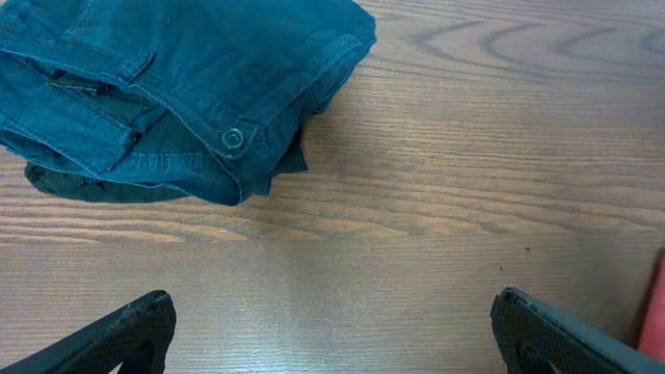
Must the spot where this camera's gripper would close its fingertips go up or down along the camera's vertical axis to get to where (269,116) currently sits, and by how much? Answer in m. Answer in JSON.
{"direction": "up", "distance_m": 0.088}

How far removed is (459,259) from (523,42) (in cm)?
31.2

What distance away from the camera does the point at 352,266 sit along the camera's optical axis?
331 millimetres

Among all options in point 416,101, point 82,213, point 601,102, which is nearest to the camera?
point 82,213

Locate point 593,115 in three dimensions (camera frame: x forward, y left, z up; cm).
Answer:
(42.1, -32.6, 9.0)

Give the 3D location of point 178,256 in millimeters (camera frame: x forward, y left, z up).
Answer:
(317, 148, -65)

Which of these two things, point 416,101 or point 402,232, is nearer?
point 402,232

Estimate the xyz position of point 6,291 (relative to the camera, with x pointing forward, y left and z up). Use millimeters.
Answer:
(293, 288, -91)

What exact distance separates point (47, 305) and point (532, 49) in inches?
23.96

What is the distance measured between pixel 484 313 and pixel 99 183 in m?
0.393

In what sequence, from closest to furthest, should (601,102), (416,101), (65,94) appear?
(65,94) → (416,101) → (601,102)

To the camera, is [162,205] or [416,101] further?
[416,101]

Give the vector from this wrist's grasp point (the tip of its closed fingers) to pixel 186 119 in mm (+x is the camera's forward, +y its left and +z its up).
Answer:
(139, 103, 81)

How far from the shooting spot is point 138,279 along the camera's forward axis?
0.307 meters

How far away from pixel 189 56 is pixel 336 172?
17.4cm

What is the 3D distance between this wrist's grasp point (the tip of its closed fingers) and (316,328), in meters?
0.236

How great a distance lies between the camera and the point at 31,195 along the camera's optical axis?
0.320 m

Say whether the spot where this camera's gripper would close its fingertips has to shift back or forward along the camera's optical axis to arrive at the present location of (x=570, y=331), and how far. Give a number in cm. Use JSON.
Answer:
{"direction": "back", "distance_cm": 2.8}

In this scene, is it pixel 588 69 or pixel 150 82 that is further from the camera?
pixel 588 69

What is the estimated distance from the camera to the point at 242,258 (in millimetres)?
323

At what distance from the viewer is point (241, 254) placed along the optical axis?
1.063 feet

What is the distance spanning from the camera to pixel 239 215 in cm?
33.5

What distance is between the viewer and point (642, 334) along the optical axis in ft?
1.109

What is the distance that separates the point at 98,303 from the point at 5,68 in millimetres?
199

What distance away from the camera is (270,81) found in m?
0.268

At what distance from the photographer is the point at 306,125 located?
374 millimetres

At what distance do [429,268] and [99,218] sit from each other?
32.5 cm
